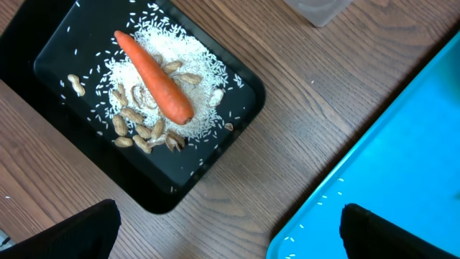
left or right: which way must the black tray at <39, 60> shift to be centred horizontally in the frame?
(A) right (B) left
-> (A) right
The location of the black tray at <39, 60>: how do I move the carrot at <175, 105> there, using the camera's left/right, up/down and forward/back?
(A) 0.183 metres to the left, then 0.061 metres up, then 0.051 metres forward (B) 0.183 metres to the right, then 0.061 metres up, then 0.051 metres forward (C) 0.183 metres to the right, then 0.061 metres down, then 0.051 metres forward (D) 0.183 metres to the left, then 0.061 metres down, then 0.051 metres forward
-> (A) 0.183 metres to the left, then 0.061 metres up, then 0.051 metres forward
